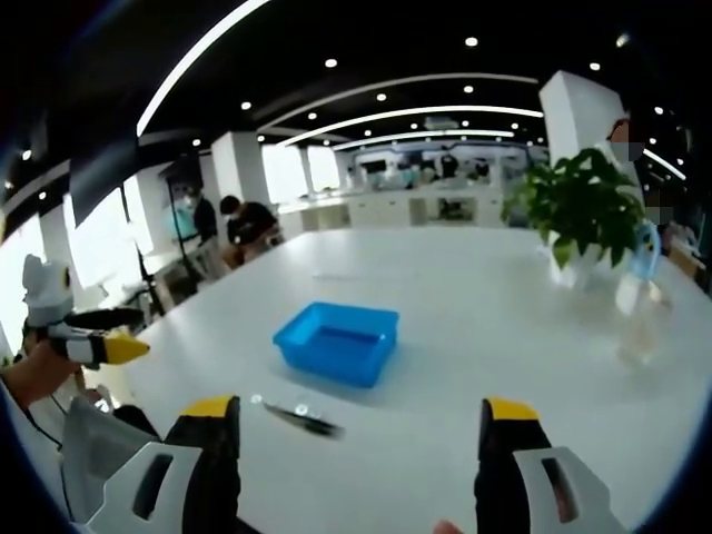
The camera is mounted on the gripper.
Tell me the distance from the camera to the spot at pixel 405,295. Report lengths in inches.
approximately 20.3 inches
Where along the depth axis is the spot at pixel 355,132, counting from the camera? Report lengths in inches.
approximately 182.1 inches
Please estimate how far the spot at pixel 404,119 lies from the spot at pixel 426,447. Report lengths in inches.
approximately 212.8 inches
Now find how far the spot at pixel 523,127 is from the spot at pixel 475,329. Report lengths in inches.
approximately 215.0 inches
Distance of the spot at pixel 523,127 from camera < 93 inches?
no
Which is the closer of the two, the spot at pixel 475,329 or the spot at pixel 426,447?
the spot at pixel 426,447
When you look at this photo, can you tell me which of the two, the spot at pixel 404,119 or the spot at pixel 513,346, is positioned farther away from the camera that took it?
the spot at pixel 404,119
